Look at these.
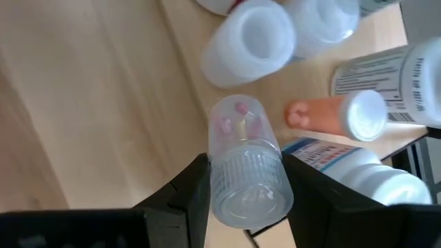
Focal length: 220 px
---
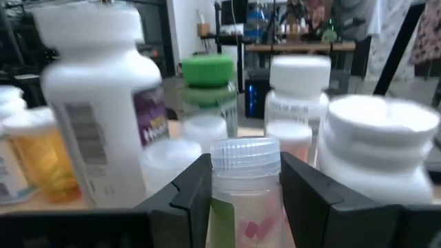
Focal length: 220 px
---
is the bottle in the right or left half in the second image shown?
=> Left
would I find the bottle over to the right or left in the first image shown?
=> Right
